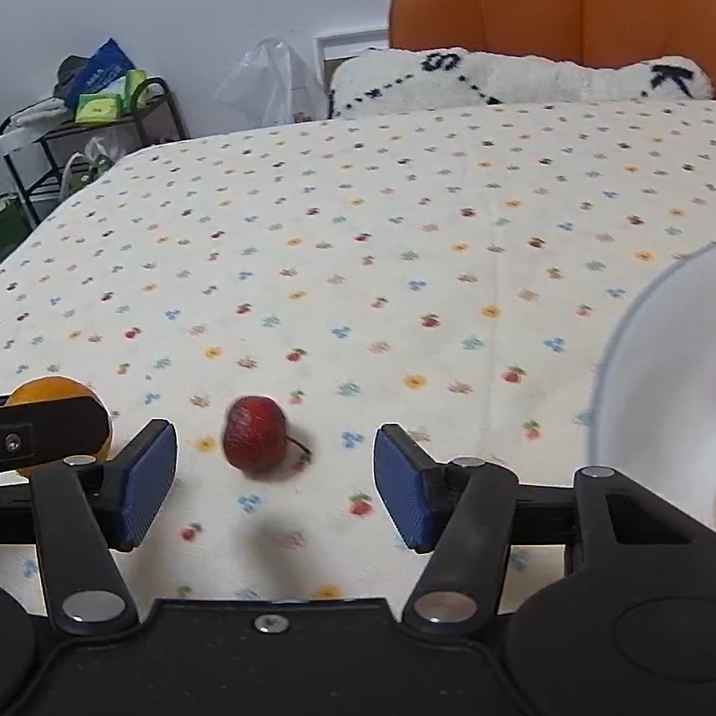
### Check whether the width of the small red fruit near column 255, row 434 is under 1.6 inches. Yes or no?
Yes

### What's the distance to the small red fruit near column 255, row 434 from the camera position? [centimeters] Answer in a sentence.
The depth of the small red fruit near column 255, row 434 is 19.5 centimeters.

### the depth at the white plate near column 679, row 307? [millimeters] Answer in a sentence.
Along the camera's viewing axis, the white plate near column 679, row 307 is 164 millimeters out.

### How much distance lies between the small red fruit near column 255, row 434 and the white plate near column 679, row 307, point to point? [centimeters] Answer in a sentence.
In the real scene, the small red fruit near column 255, row 434 and the white plate near column 679, row 307 are separated by 14.8 centimeters, point to point.

